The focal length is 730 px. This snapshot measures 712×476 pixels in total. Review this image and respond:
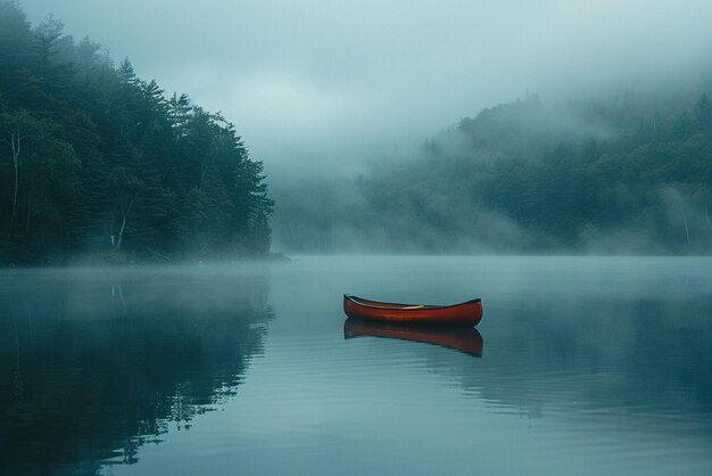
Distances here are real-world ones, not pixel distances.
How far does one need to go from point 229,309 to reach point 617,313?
2501 centimetres

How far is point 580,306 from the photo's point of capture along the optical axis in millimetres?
49875

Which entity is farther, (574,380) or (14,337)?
(14,337)

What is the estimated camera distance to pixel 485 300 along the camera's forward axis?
5678 cm

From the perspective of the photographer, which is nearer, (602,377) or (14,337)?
(602,377)

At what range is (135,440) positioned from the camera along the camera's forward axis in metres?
16.8

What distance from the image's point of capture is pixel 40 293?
58219 millimetres

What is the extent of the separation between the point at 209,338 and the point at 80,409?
14651 mm

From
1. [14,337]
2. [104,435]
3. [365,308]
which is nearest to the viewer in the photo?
[104,435]

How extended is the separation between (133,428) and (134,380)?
630 cm

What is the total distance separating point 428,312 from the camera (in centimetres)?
3844

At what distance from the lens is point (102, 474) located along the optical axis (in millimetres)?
14500

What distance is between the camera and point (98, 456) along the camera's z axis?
1555cm

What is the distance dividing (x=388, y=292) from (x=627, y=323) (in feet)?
90.8

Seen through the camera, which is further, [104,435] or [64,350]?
[64,350]

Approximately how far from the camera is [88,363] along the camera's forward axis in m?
26.8

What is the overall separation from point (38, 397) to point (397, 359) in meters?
13.5

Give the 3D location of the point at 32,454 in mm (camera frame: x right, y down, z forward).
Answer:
(-6875, 4603, 15453)

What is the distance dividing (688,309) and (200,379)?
36074 millimetres

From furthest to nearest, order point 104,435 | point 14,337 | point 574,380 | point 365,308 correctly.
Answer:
point 365,308 → point 14,337 → point 574,380 → point 104,435

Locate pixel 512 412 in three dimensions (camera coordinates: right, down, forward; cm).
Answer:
(417, 465, 1939)

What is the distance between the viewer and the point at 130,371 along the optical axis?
83.5 ft

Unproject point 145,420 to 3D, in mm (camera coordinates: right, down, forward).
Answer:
(-5380, 4655, 18547)
